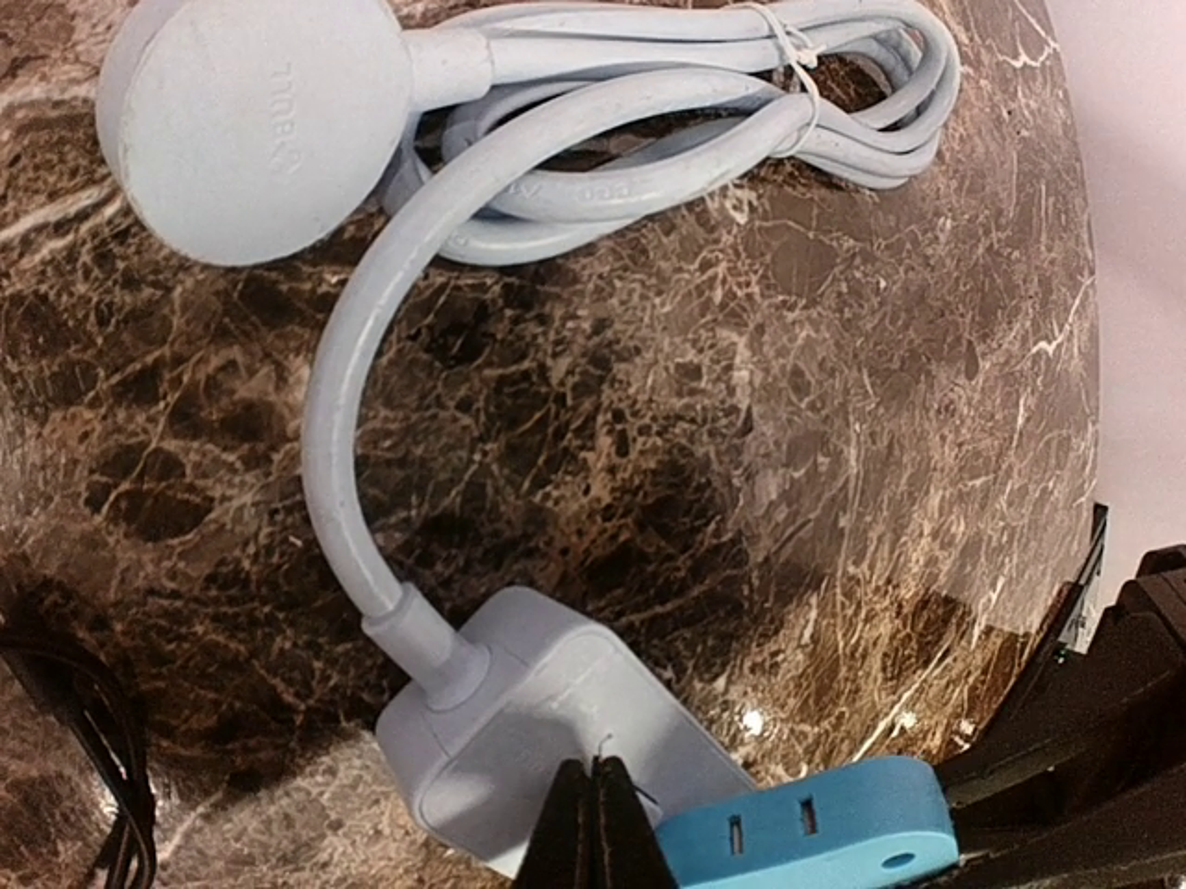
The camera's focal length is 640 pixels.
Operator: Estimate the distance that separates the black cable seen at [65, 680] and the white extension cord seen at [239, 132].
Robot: 82 mm
